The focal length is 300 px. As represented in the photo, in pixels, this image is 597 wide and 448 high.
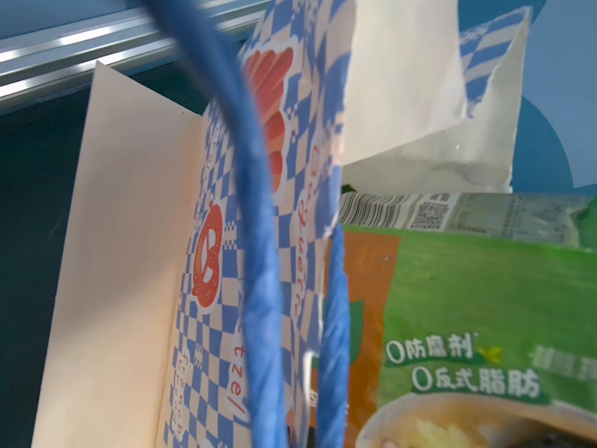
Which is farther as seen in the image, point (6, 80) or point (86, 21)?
point (86, 21)

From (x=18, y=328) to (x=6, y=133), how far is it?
0.609 feet

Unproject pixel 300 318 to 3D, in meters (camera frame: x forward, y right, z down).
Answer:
(0.071, 0.000, 0.022)

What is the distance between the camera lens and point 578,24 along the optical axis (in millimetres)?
428

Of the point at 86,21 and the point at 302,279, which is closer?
the point at 302,279

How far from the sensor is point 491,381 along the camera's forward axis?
0.240 feet

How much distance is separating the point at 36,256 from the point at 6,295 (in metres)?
0.038

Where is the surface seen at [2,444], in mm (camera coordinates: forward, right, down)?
(228, -240, 167)

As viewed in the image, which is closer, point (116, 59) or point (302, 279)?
point (302, 279)

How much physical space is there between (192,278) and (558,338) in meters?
0.175

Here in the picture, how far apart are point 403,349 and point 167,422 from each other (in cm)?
17.0

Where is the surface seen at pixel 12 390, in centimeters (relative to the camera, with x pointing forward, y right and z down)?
(24.2, -24.2, 13.1)

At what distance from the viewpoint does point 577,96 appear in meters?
0.457

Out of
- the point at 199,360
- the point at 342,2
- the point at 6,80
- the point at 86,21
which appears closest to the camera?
the point at 342,2

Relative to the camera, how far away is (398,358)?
0.279 ft

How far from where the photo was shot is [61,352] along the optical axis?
0.181 metres

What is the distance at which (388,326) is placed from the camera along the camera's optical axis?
0.088 m

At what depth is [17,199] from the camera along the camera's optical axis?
295 mm

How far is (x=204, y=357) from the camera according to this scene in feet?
0.492

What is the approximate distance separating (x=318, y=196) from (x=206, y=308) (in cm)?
11.5

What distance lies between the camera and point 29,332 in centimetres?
26.0

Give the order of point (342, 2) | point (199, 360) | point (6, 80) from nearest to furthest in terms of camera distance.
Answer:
1. point (342, 2)
2. point (199, 360)
3. point (6, 80)

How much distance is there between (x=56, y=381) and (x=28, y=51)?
0.875 ft
